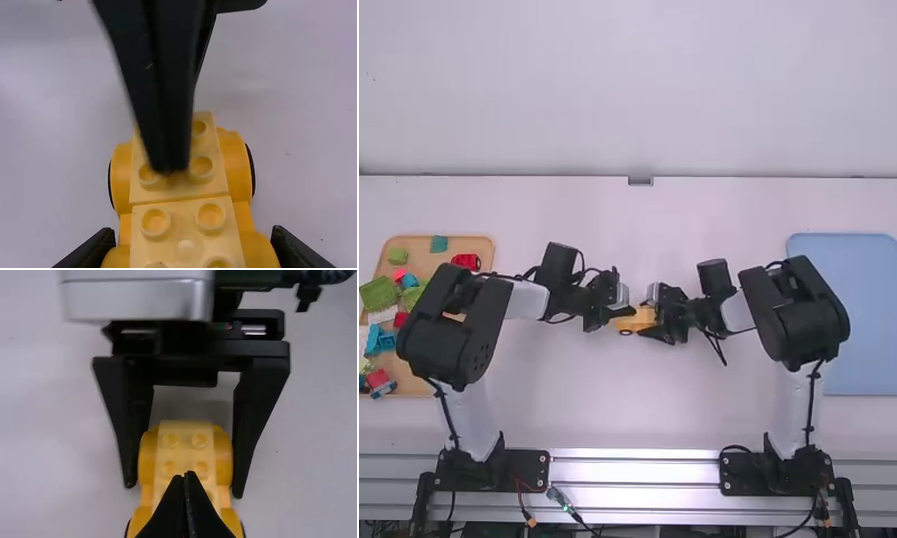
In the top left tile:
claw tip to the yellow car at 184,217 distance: 2.7 centimetres
